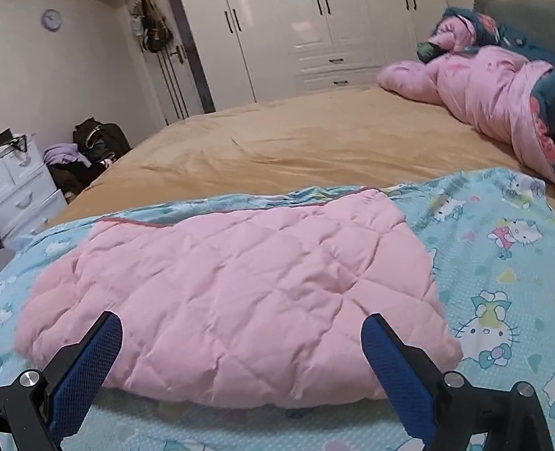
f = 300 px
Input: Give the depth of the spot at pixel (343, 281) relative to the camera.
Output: 0.290 metres
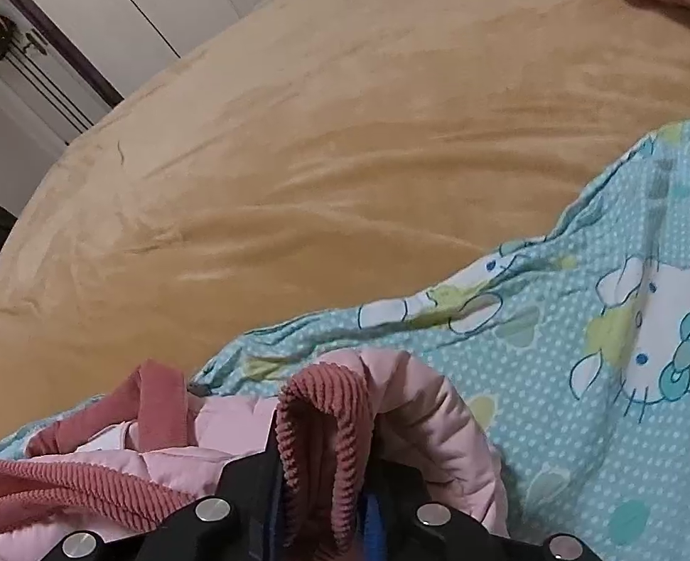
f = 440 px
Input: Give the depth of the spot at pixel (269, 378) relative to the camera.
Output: 0.283 metres
